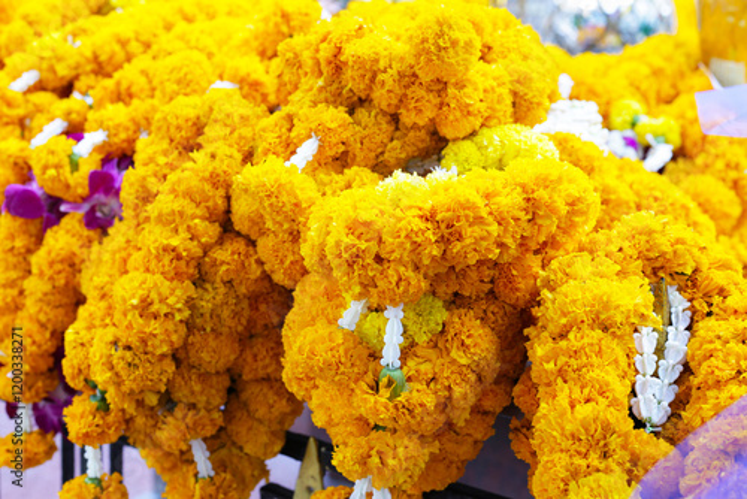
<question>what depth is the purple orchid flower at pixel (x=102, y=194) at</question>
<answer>About 85.4 cm from the camera.</answer>
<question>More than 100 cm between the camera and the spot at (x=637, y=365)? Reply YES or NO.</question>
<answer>NO</answer>
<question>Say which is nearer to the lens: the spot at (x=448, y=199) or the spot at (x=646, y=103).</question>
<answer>the spot at (x=448, y=199)</answer>
